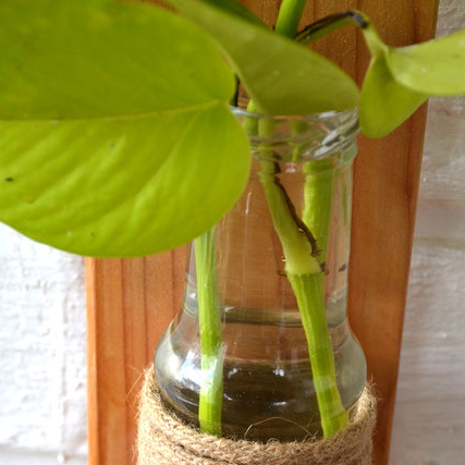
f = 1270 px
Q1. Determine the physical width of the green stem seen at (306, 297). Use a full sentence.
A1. The physical width of the green stem seen at (306, 297) comes out to 0.008 meters.

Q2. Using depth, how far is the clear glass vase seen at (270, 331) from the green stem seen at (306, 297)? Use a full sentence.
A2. A straight line from the clear glass vase seen at (270, 331) to the green stem seen at (306, 297) would be 0.025 meters long.

